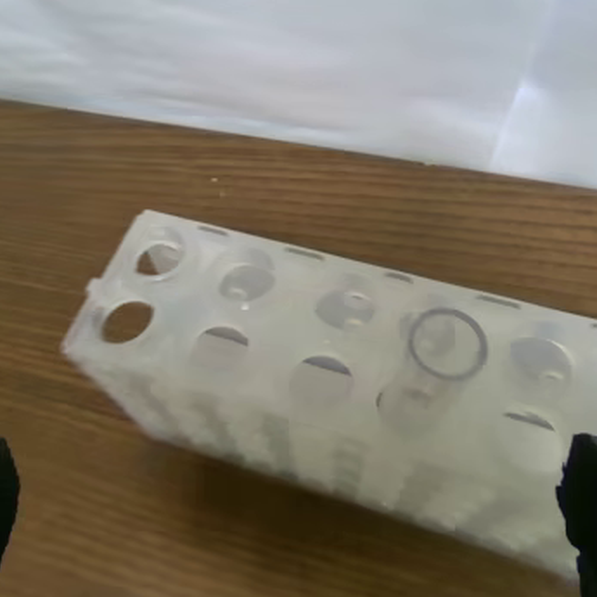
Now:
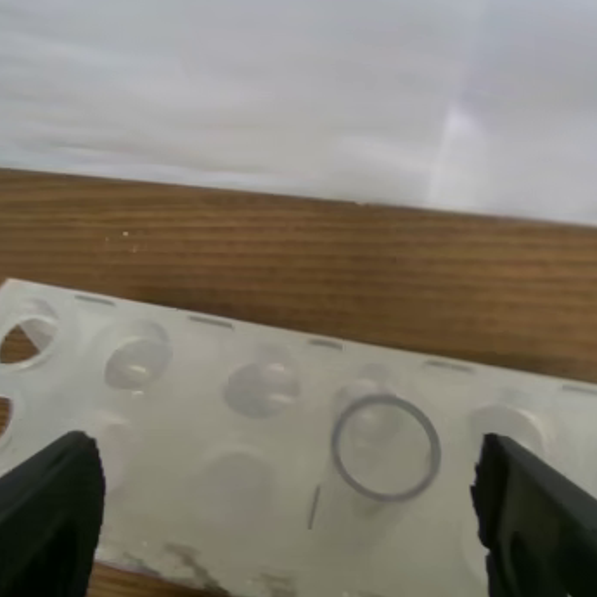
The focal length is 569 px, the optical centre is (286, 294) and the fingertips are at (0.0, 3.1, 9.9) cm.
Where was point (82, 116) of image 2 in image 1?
[182, 72]
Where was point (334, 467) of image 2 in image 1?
[408, 353]
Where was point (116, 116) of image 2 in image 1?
[213, 73]
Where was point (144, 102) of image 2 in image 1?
[240, 62]
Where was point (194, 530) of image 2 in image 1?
[291, 407]
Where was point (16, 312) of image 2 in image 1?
[149, 237]
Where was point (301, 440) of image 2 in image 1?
[375, 348]
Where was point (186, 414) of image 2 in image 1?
[283, 324]
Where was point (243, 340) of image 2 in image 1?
[331, 269]
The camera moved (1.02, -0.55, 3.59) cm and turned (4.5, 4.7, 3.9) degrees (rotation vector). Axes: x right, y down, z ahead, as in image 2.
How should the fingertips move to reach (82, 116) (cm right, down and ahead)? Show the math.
Same point in image 1: (182, 72)
Lens distortion: small
Corrected for the turn = (182, 72) rotated by (-4.5, -4.7, -3.9) degrees = (123, 127)
Parallax in x = 123 - 82 = 41 px
Pixels from centre = 123 - 286 = -163 px
Depth = (focal length * move right - pixels from centre * move ahead) / parallax = (569 * 1.02 - (-163) * 3.59) / 41 = (580.38 - (-585.17)) / 41 = 1165.55 / 41 = 28.4 cm
Right of the camera = (x - centre x) * depth / focal length = (82 - 286) * 28.4 / 569 = -10.2 cm
Down from the camera = (y - centre y) * depth / focal length = (116 - 294) * 28.4 / 569 = -8.9 cm
Offset = (right, down, depth) - fingertips = (-10.2, -8.9, 28.4) - (0.0, 3.1, 9.9) = (-10.2, -12.0, 18.5) cm
Between the fingers? no
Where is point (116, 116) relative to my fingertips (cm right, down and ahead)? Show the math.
Same point in image 1: (213, 73)
Lens distortion: small
Corrected for the turn = (213, 73) rotated by (-4.5, -4.7, -3.9) degrees = (154, 127)
Parallax in x = 154 - 116 = 38 px
Pixels from centre = 154 - 286 = -132 px
Depth = (focal length * move right - pixels from centre * move ahead) / parallax = (569 * 1.02 - (-132) * 3.59) / 38 = (580.38 - (-473.88)) / 38 = 1054.26 / 38 = 27.7 cm
Right of the camera = (x - centre x) * depth / focal length = (116 - 286) * 27.7 / 569 = -8.3 cm
Down from the camera = (y - centre y) * depth / focal length = (116 - 294) * 27.7 / 569 = -8.7 cm
Offset = (right, down, depth) - fingertips = (-8.3, -8.7, 27.7) - (0.0, 3.1, 9.9) = (-8.3, -11.8, 17.8) cm
Between the fingers? no
